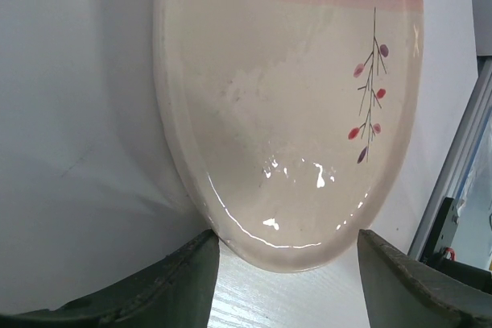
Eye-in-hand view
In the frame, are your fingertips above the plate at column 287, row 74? No.
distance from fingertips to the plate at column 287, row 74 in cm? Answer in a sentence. The gap from the gripper tips to the plate at column 287, row 74 is around 7.2 centimeters.
